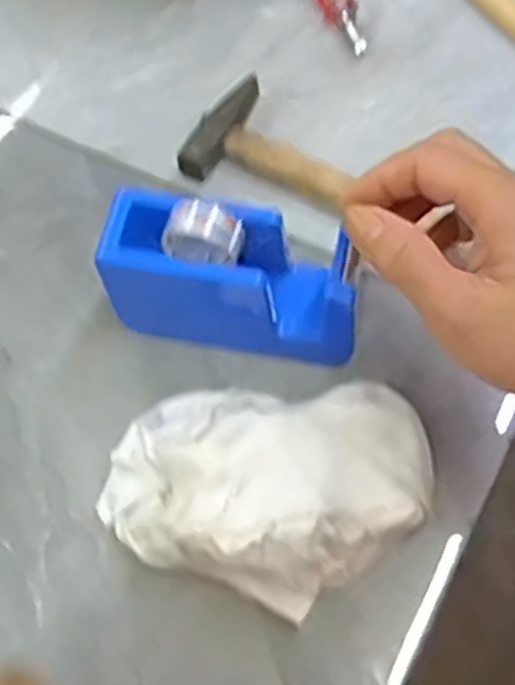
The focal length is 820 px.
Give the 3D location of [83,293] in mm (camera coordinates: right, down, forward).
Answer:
(-100, -28, 479)

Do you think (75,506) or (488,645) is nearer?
(75,506)

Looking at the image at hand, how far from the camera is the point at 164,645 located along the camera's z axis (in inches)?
15.38

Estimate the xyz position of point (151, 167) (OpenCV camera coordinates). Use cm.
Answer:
(-6.4, -10.5, 50.7)

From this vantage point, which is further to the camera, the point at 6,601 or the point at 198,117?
the point at 198,117

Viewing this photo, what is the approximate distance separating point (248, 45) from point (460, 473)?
31.0 cm

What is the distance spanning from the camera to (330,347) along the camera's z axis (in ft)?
1.40

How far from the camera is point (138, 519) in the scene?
39.5cm

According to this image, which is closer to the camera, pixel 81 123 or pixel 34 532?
pixel 34 532

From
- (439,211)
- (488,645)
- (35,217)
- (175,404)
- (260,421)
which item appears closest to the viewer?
(439,211)

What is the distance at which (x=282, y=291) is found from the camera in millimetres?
424

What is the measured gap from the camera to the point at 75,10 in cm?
56.3

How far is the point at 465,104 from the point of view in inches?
20.05

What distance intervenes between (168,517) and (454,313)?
0.16 m

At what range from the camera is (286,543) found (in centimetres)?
36.2

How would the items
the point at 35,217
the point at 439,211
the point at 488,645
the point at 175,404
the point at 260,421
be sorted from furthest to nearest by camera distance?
1. the point at 488,645
2. the point at 35,217
3. the point at 175,404
4. the point at 260,421
5. the point at 439,211

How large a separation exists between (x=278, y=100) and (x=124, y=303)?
0.18 m

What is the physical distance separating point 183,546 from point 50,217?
23.1 cm

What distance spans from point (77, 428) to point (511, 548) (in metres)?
0.77

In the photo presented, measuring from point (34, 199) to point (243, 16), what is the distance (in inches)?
7.33

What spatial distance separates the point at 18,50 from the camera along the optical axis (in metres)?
0.55

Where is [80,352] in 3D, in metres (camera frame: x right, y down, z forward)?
(-0.098, 0.006, 0.463)

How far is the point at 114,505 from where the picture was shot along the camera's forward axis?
0.41 metres
